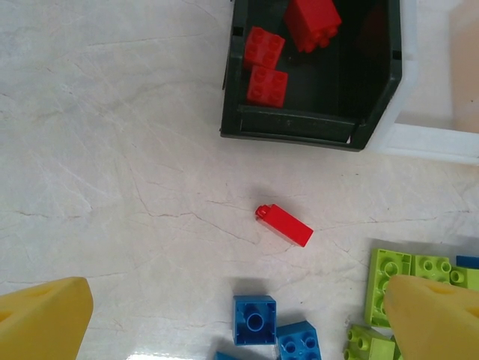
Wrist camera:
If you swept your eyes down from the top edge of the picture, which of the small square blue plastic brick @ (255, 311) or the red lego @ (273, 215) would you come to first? The red lego
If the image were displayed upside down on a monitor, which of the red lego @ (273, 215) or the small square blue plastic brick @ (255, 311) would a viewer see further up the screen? The small square blue plastic brick
